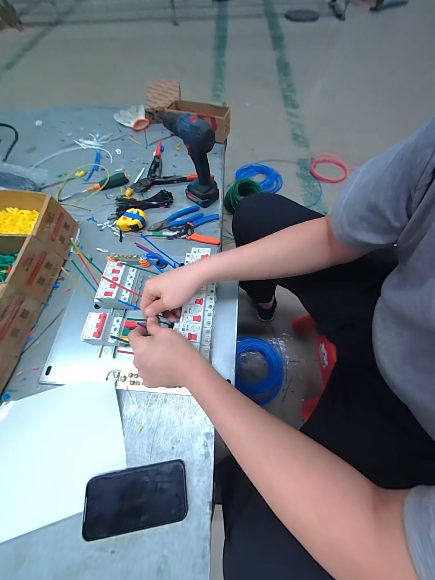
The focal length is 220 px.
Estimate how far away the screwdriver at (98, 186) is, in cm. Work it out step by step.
Edge pixels: (62, 202), (125, 173)
Physical size parallel to the image plane ≈ 23.0 cm
Size in the image = √((125 - 62)² + (202 - 173)²) = 69 px
Depth = focal length × physical size / size in the image = 220 × 23.0 / 69 = 73.3 cm
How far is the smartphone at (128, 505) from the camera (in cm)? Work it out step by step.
Edge pixels: (83, 511), (186, 488)
Physical size parallel to the image plane ≈ 17.4 cm
Size in the image = √((186 - 83)² + (511 - 488)²) = 106 px
Depth = focal length × physical size / size in the image = 220 × 17.4 / 106 = 36.1 cm
